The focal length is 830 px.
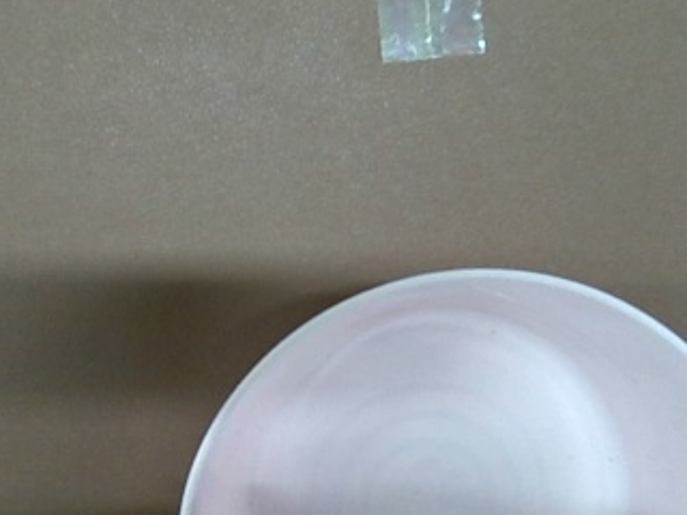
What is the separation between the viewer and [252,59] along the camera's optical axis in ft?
0.620

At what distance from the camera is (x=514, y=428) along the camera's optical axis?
8.09 inches

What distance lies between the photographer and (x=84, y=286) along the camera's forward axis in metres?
0.189

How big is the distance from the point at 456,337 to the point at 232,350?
0.053 meters

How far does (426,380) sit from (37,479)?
9.6cm

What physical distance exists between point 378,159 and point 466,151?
0.067 ft

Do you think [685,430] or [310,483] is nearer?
[685,430]

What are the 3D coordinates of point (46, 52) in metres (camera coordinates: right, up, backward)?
(-0.068, 0.047, -0.183)

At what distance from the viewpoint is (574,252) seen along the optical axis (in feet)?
0.663

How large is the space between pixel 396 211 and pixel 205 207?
44 millimetres

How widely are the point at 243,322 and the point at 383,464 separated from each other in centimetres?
4.9

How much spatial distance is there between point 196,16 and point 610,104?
0.319ft

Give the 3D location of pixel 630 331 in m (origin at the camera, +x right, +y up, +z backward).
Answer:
(0.056, -0.015, -0.173)

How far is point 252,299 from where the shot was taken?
19.4 cm

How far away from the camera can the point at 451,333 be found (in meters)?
0.202

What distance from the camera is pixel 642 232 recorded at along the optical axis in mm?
204

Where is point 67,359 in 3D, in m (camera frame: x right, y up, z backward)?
(-0.065, -0.024, -0.190)

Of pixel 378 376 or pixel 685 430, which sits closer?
pixel 685 430

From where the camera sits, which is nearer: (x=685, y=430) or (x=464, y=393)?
(x=685, y=430)

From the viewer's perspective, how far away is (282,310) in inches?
7.68

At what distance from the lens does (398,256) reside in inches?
7.76
